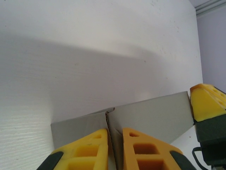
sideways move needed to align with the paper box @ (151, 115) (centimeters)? In the left-right direction, the paper box @ (151, 115) is displaced from the claw by 3.2cm right.
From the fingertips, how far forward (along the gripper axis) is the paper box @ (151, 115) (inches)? The axial distance from the jaws to the paper box @ (151, 115) is 1.1in.
